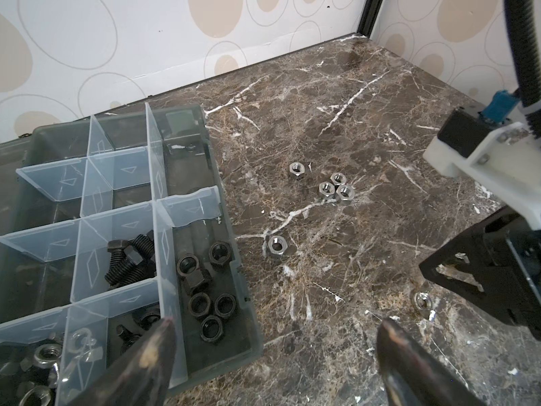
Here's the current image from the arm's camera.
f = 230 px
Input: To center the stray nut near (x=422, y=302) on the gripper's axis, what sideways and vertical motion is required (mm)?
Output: 158 to the right, 115 down
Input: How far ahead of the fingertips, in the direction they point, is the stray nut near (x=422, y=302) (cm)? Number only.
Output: 11
